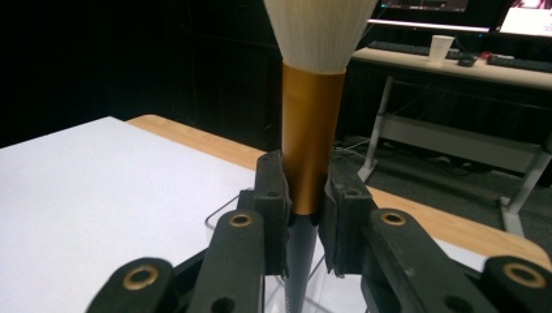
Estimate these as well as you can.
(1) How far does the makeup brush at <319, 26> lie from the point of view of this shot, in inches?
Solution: 2.3 in
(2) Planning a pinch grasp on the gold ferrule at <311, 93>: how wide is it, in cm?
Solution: 1.4 cm
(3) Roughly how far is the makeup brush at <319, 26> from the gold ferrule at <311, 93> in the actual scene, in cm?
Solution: 1.6 cm
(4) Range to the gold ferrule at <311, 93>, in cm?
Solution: 7.0 cm
